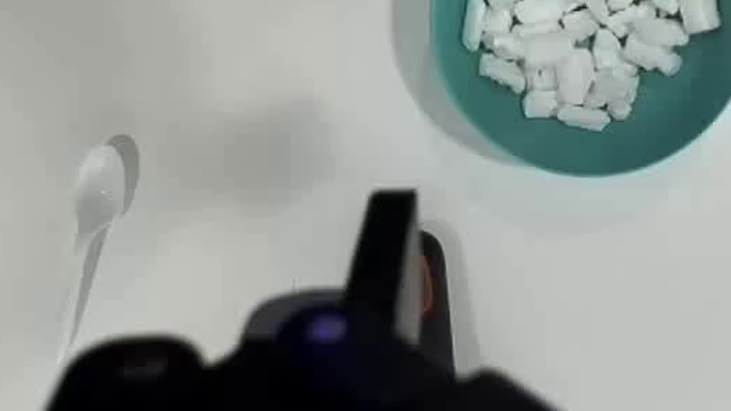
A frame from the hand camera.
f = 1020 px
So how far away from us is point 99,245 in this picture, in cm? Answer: The camera is 63.6 centimetres from point 99,245.
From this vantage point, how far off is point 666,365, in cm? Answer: 62.7 centimetres.
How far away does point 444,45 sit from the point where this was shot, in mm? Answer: It's 578 millimetres away.
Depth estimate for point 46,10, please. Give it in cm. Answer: Approximately 61.3 centimetres.
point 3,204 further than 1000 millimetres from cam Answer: no
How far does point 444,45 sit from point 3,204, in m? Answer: The distance is about 0.280 metres.
